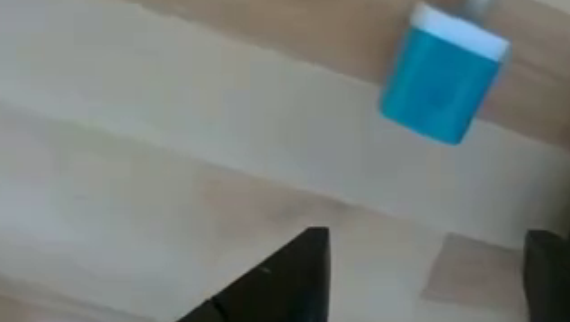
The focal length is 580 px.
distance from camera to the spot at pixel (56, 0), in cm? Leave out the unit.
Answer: 19.0
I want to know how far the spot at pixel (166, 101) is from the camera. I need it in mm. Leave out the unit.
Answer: 198
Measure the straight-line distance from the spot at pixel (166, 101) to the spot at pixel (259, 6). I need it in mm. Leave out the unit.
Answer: 44
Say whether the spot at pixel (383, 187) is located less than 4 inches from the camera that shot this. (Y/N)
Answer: N.
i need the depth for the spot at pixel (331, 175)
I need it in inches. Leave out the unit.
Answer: 8.0
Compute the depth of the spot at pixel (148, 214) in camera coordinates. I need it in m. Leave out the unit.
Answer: 0.213
